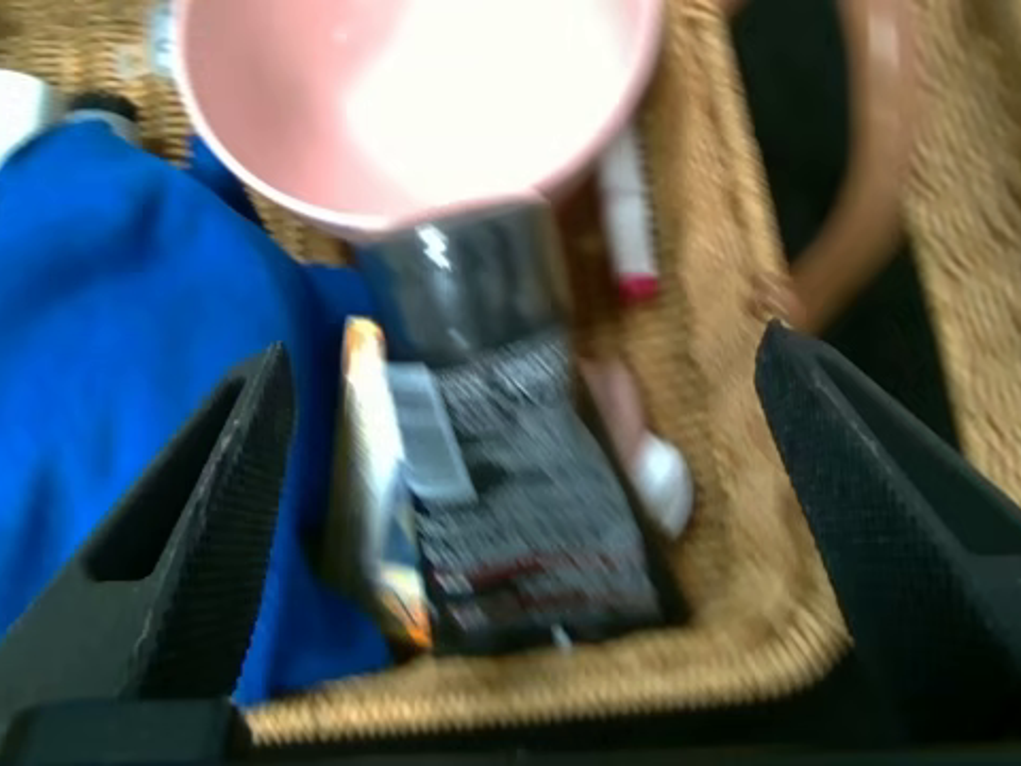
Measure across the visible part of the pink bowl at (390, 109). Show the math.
Actual span ≈ 13.4 cm
Edges: (194, 119), (626, 119)
Span in the image = 626 − 194 = 432 px
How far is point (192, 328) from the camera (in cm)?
17.8
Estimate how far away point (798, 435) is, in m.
0.11
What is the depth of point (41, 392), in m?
0.17
